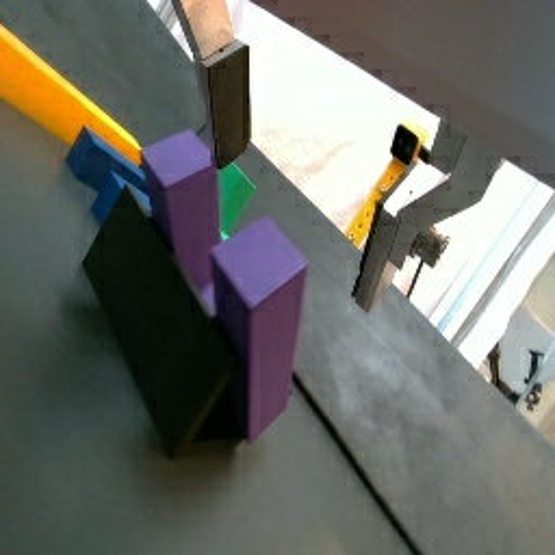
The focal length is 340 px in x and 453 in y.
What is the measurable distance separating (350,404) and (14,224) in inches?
12.53

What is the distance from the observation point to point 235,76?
143 millimetres

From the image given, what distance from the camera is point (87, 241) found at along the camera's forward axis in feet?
0.79

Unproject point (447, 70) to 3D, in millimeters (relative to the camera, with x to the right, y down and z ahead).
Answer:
(33, -29, 63)

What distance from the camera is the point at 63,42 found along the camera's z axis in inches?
16.23

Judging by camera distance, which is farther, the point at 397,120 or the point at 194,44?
the point at 397,120

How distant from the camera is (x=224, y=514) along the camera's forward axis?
6.28 inches

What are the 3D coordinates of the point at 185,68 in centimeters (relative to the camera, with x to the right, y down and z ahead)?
(-15.4, -28.6, 60.8)

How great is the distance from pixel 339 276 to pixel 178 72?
39.2 centimetres

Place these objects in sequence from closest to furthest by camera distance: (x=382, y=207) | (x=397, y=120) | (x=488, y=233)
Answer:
(x=382, y=207) < (x=488, y=233) < (x=397, y=120)

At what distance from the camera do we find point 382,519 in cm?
30.5

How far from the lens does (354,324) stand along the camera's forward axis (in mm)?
430

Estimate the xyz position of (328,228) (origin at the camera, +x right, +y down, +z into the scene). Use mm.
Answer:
(89, -59, 526)

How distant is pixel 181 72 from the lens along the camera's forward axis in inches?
23.57

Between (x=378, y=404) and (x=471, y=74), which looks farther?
(x=378, y=404)

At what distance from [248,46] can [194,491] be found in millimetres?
149

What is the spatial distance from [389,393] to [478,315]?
0.20 metres

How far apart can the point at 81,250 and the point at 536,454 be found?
18.36 inches

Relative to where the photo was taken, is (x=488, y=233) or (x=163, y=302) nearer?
(x=163, y=302)

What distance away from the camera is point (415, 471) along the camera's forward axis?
0.34m

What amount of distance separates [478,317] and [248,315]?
46.7 centimetres

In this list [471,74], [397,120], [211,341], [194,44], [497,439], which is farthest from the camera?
[397,120]

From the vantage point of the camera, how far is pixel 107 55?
466 mm
